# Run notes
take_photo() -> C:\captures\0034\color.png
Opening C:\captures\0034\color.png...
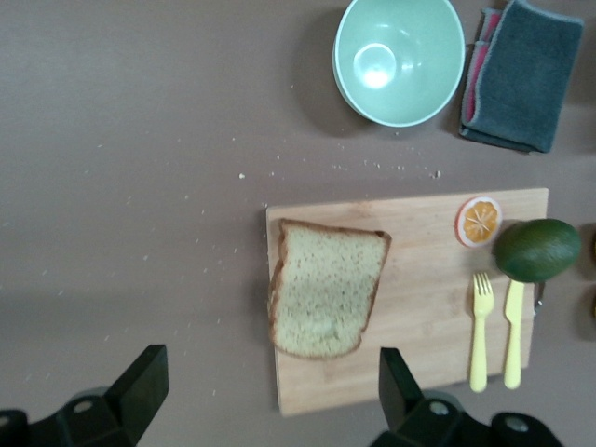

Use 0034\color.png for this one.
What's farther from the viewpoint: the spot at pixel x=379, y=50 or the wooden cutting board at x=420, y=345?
The wooden cutting board at x=420, y=345.

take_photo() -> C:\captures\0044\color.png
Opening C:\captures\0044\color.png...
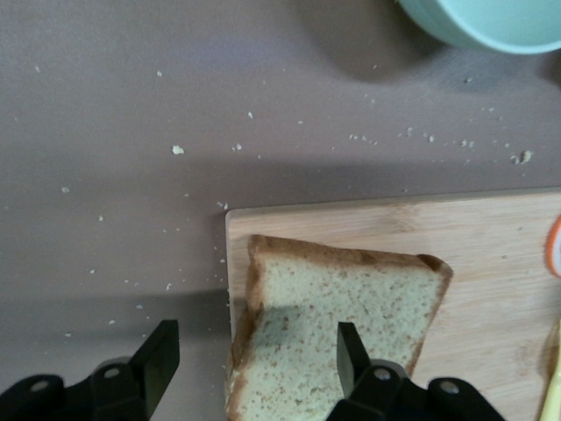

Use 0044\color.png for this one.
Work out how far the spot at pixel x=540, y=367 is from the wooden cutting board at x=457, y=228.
15 cm.

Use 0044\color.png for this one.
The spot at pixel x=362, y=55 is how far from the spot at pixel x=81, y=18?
13 cm.

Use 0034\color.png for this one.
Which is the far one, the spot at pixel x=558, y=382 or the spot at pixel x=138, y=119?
The spot at pixel x=558, y=382.

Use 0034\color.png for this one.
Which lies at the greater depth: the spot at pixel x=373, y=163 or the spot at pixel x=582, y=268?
The spot at pixel x=582, y=268.

